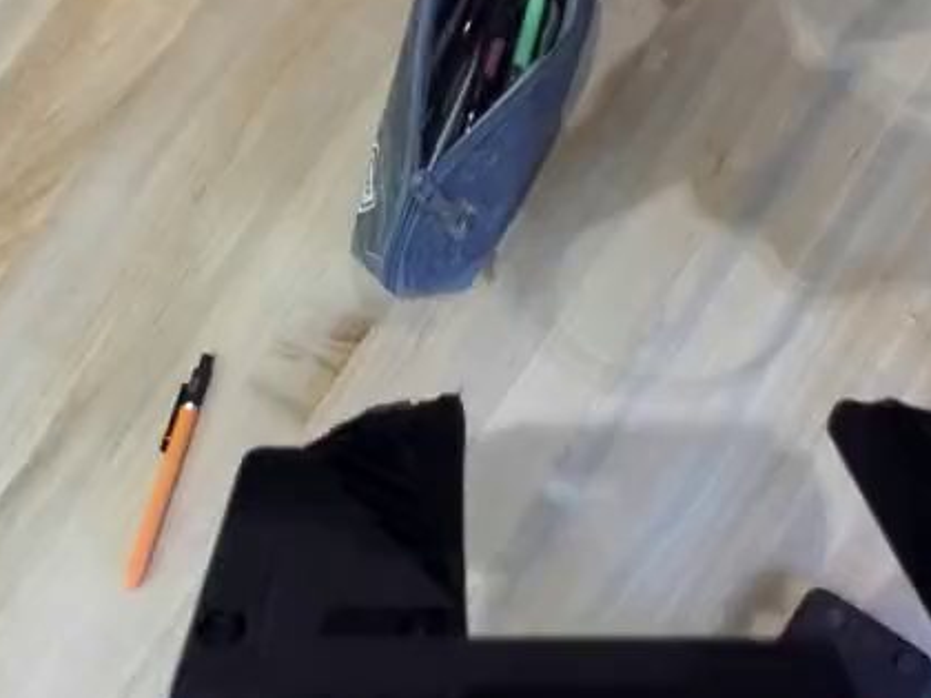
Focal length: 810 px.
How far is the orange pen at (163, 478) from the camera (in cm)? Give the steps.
Physical size ~ 14.4 cm
Edges: (128, 585), (205, 354)
Size in pixels = sqrt((205 - 128)**2 + (585 - 354)**2) = 243 px
Distance from the camera = focal length * physical size / size in pixels = 810 * 14.4 / 243 = 48.0 cm
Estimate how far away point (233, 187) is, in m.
0.52
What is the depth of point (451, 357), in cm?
48.0
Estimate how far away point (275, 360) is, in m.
0.49
